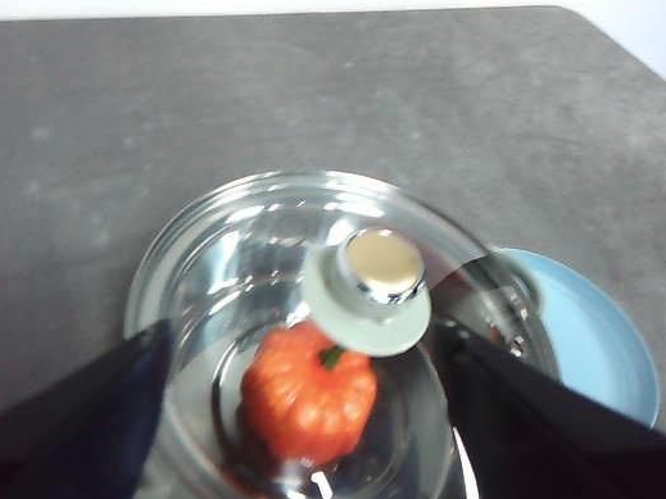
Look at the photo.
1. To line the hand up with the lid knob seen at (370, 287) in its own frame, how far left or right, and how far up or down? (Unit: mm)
The alignment correction needed for the lid knob seen at (370, 287) in the gripper frame is 31 millimeters right and 56 millimeters down.
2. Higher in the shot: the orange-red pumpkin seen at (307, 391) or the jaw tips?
The jaw tips are higher in the shot.
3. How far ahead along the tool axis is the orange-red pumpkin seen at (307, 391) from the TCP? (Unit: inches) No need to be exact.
In the pointing direction, the distance still to close between the jaws and the orange-red pumpkin seen at (307, 391) is 6 inches.
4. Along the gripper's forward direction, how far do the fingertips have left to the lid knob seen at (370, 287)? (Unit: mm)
Along where the gripper points, the separation between its tips and the lid knob seen at (370, 287) is 132 millimeters.
